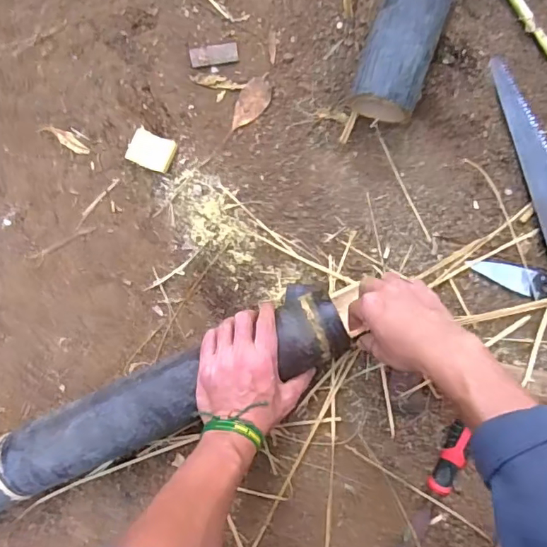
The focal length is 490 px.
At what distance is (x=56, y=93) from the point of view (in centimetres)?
68.5

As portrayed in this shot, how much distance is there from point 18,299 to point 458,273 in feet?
1.880

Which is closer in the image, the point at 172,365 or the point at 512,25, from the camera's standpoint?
the point at 172,365

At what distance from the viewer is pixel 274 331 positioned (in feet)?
1.760

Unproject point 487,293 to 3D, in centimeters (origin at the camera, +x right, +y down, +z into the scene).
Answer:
(25.6, 2.4, 58.6)

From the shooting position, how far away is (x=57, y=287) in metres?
0.657

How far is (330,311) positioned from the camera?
544 mm

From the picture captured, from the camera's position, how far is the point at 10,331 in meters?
0.661

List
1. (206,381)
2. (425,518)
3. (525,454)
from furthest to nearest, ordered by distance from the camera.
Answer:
(425,518)
(206,381)
(525,454)

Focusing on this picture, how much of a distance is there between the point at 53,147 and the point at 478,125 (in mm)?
566

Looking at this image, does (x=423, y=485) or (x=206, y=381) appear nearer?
(x=206, y=381)

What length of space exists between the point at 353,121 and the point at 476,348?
1.135 feet

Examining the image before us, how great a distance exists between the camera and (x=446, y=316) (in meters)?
0.448

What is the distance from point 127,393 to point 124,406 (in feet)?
0.057

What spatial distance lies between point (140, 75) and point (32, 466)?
20.35 inches

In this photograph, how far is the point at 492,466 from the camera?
36.0cm

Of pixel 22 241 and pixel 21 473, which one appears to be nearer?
pixel 21 473

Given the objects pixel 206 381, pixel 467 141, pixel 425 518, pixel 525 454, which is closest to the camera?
pixel 525 454

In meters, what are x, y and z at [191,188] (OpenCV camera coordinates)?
(-0.111, -0.115, 0.661)

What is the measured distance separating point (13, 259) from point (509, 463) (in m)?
0.628

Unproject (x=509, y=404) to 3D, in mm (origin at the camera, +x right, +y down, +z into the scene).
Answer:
(178, 99, 369)

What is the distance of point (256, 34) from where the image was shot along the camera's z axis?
68.5 cm

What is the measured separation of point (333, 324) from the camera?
0.539 m
